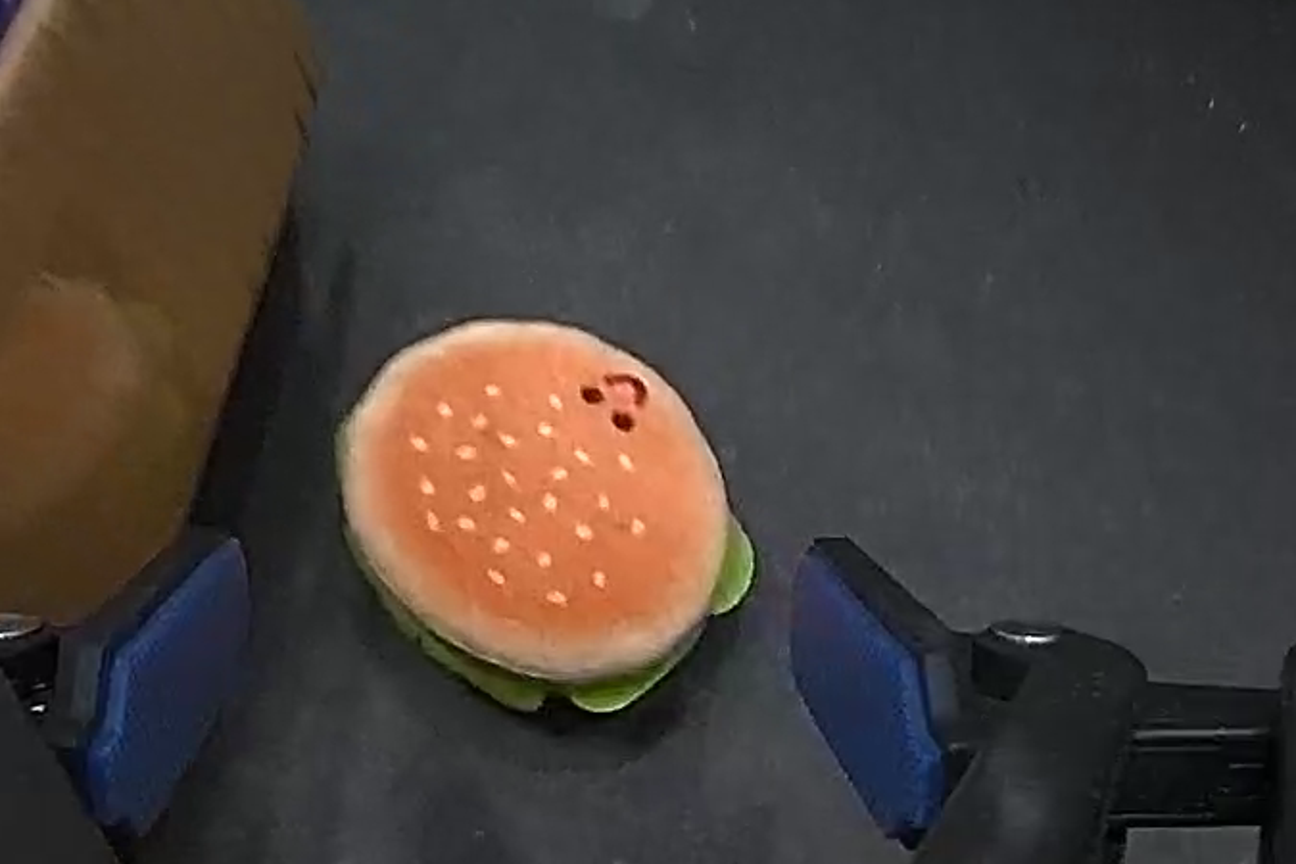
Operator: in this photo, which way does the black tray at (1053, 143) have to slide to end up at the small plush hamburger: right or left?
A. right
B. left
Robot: B.
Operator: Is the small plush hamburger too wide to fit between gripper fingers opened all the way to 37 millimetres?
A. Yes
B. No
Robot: A.
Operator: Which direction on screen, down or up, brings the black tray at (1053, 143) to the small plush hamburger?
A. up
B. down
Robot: B.
